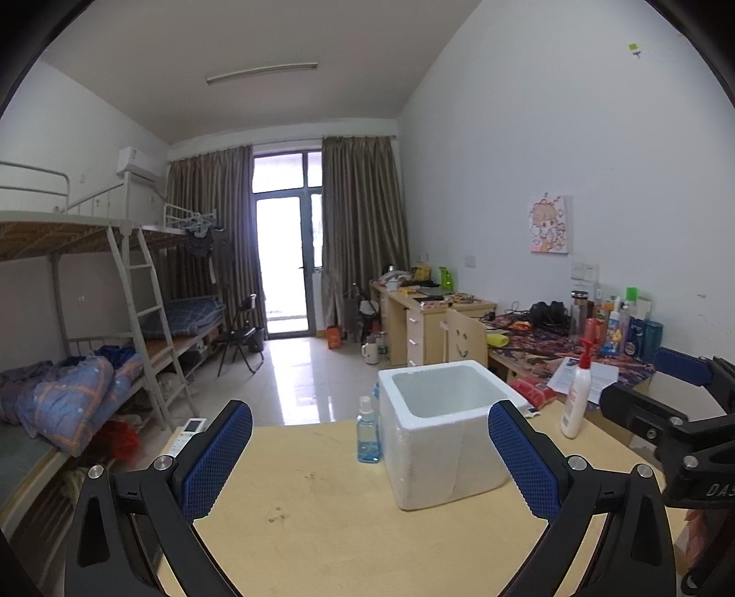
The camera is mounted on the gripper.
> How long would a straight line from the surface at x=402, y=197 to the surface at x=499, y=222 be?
About 7.3 ft.
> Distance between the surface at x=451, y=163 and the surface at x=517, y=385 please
About 7.2 ft.
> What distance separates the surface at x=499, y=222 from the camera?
About 5.4 ft.
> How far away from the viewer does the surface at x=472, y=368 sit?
About 1.5 ft.
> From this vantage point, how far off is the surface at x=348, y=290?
About 11.7 ft.
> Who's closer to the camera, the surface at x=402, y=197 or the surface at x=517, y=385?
The surface at x=517, y=385.
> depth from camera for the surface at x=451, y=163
About 7.1 ft.
